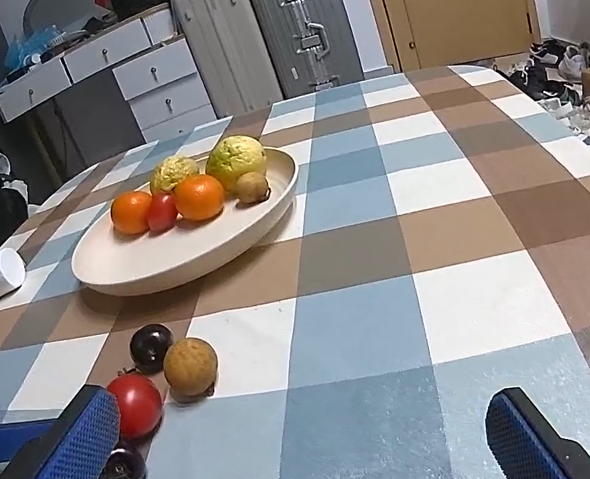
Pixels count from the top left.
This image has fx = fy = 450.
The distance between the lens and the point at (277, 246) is 0.301 meters.
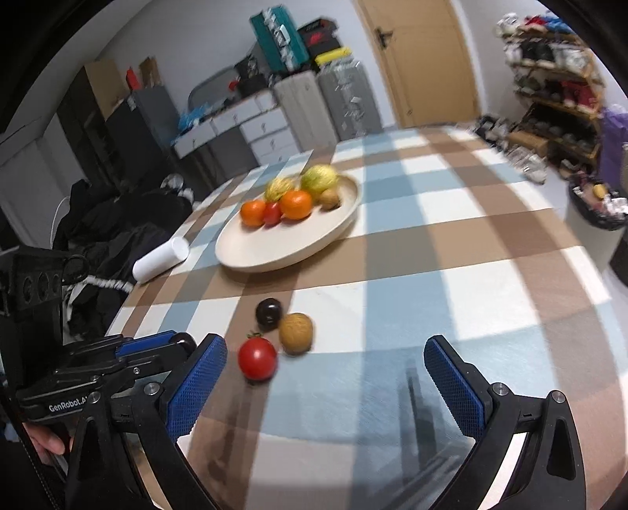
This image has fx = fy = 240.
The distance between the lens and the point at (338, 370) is 0.154 meters.
